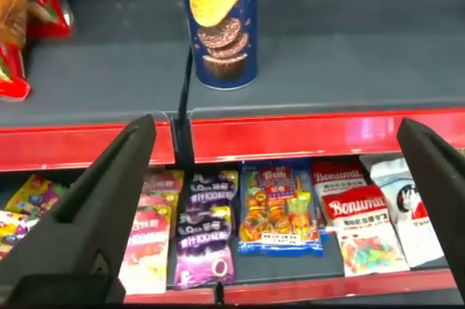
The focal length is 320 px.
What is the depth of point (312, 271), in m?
0.590
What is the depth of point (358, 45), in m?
0.369
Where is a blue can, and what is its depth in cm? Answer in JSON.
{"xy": [222, 21], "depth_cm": 25.7}
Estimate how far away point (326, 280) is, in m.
0.584
